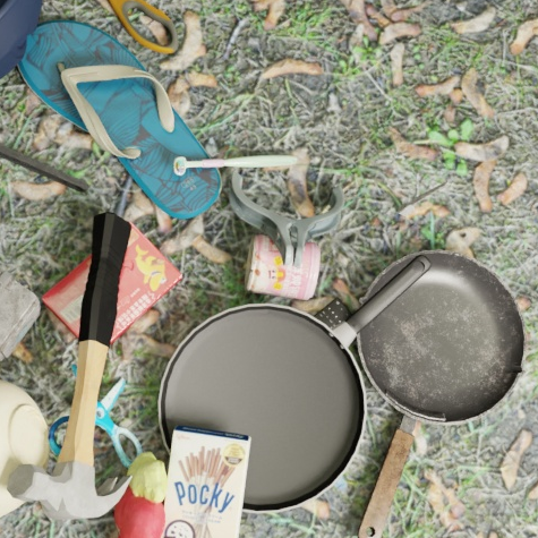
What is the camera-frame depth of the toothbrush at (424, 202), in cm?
116.2
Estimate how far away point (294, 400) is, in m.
1.126
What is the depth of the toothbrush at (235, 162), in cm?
120.5
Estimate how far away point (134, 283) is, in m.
1.153
